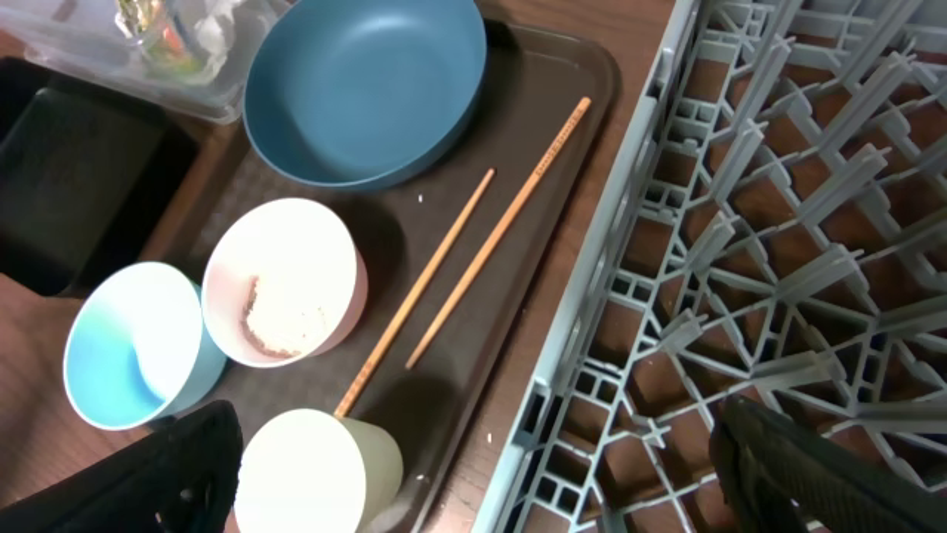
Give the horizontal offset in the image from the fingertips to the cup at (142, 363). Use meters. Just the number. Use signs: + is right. -0.264
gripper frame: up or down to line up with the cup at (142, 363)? down
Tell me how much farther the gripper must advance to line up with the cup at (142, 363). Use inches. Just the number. 9.5
